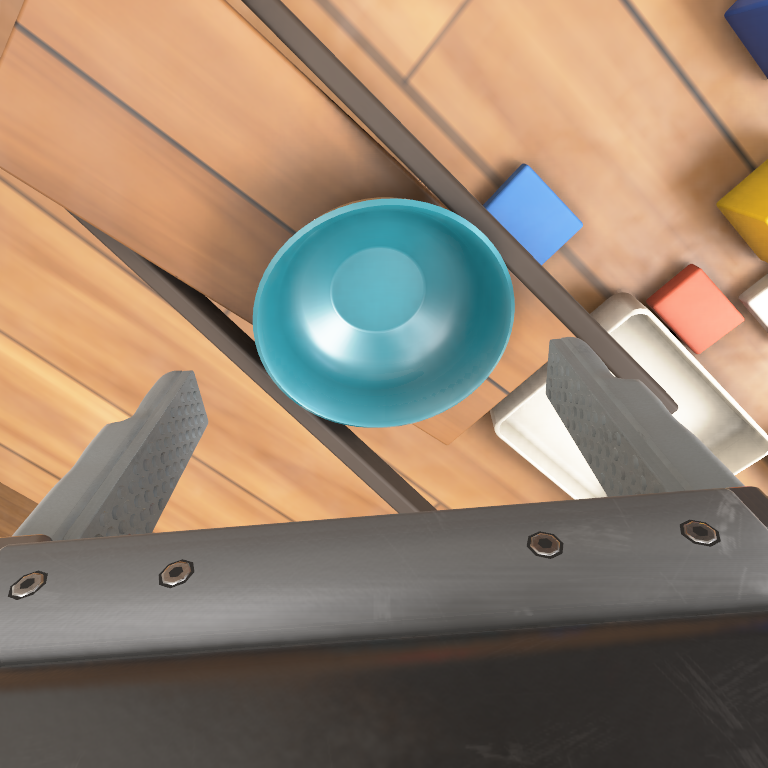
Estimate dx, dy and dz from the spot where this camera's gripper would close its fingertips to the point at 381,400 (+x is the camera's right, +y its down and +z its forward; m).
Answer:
(0.002, 0.009, 0.105)

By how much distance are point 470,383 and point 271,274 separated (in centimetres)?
10.9

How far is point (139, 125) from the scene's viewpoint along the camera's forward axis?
210 millimetres

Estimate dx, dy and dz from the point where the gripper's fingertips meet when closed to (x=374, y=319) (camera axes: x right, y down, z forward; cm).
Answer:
(-0.2, -3.3, 10.4)

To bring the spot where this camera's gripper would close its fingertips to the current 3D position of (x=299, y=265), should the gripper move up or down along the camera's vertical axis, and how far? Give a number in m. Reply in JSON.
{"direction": "up", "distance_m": 0.054}

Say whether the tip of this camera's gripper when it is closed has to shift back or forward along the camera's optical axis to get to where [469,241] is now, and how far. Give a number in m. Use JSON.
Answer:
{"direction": "forward", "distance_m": 0.053}

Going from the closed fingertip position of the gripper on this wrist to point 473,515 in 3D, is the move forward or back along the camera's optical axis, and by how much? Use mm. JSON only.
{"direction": "back", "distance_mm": 89}

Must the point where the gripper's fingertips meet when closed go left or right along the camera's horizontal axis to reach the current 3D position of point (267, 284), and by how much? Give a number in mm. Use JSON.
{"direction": "left", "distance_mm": 44}

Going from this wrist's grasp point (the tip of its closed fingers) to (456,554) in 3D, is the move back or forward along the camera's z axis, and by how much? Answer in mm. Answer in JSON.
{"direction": "back", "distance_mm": 95}

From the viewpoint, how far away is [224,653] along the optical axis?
0.060 metres

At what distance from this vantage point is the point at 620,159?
0.956ft

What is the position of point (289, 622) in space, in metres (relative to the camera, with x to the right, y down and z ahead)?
(-0.011, 0.029, 0.062)

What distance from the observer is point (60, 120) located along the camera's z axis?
206mm

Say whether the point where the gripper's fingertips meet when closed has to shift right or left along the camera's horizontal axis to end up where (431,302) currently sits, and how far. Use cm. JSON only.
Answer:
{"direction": "right", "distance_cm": 2.8}

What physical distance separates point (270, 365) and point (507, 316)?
0.358ft

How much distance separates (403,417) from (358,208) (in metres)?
0.110

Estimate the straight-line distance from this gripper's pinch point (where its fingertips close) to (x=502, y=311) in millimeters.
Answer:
94

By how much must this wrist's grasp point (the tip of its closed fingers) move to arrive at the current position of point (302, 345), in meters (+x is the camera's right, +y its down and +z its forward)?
(-0.038, -0.019, 0.094)

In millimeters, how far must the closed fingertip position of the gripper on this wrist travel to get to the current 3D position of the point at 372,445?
236

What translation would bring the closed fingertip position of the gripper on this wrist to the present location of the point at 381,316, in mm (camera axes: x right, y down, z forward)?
(2, -35, 103)
